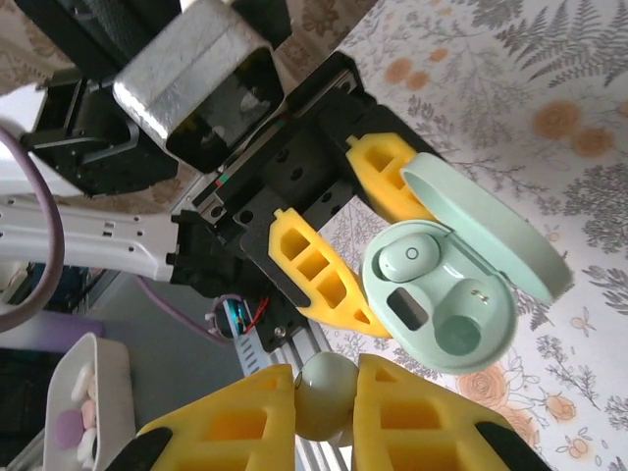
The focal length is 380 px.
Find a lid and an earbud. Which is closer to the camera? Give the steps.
Lid: pixel (483, 221), depth ≈ 9.5 cm
Earbud: pixel (413, 255), depth ≈ 13.1 cm
Depths: 9.5 < 13.1
Closer to the camera: lid
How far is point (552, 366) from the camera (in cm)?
29.8
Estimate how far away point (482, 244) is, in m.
0.12
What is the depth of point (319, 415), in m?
0.08
